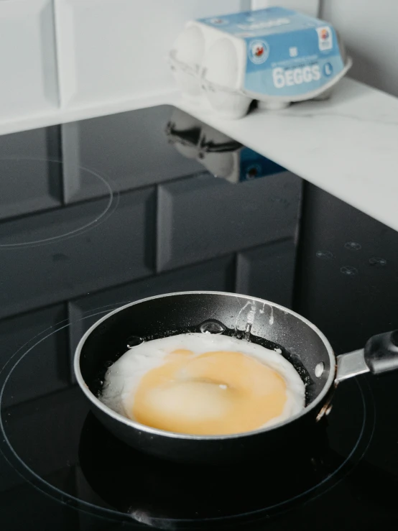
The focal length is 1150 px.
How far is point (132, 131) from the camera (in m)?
0.990
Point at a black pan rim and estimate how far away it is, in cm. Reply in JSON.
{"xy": [200, 437], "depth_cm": 57.5}
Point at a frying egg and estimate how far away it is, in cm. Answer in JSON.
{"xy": [203, 385], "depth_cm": 62.2}
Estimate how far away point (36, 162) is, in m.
0.927
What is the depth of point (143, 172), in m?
0.916
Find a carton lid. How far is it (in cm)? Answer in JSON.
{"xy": [262, 21], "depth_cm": 100.6}
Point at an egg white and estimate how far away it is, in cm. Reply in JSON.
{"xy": [198, 345], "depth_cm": 67.2}
